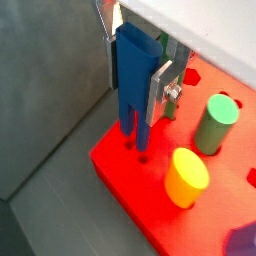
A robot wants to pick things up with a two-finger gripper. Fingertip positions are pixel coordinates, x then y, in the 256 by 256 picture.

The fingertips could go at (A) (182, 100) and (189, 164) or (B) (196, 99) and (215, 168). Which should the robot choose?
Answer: B

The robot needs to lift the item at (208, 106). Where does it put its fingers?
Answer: [[191, 115], [233, 146]]

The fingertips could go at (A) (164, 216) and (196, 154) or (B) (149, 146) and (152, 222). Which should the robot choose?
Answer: A

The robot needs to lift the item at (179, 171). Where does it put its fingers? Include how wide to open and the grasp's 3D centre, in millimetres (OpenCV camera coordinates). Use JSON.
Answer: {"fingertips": [[154, 150], [216, 224]], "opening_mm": 81, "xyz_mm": [60, 43, 165]}

